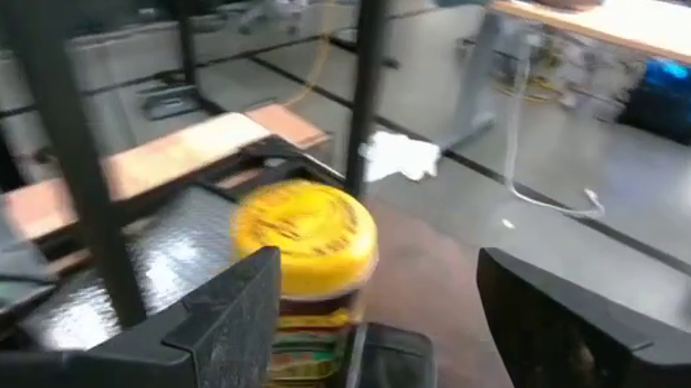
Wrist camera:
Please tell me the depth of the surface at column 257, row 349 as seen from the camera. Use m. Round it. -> Depth: 0.09 m.
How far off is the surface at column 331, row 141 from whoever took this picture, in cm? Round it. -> 197 cm, roughly.
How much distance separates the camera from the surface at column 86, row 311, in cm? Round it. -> The camera is 29 cm from the surface at column 86, row 311.
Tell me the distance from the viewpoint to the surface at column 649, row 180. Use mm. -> It's 2137 mm away.
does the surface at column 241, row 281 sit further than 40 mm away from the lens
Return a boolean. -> true
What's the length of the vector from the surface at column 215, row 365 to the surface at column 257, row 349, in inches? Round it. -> It's about 1 in.
